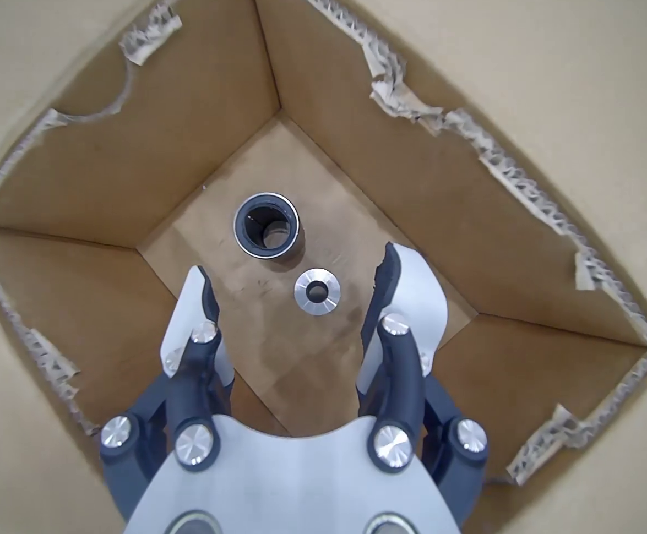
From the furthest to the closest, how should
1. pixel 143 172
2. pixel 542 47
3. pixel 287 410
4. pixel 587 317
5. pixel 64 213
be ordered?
1. pixel 287 410
2. pixel 143 172
3. pixel 64 213
4. pixel 587 317
5. pixel 542 47

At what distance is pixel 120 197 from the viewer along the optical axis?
19.5 centimetres

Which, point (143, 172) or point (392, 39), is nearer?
point (392, 39)

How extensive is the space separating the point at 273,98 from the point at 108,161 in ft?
0.515

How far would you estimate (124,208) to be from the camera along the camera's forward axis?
0.677 ft

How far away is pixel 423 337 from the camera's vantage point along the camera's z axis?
0.087 meters

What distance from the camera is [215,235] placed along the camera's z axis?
10.29 inches

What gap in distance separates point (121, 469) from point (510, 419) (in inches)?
6.85

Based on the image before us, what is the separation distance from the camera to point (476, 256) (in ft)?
0.608

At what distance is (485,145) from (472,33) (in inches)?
1.89

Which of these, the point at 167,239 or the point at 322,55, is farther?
the point at 167,239

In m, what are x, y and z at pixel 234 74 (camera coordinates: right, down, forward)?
(-0.068, -0.147, 0.187)

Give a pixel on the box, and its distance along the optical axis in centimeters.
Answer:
(402, 164), 17.2 centimeters

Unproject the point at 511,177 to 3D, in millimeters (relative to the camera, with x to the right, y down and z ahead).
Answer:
(82, -39, 114)

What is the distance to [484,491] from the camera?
12.4 centimetres

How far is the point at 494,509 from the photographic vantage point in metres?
0.115

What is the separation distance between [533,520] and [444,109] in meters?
0.185

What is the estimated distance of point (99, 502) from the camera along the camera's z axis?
0.103m
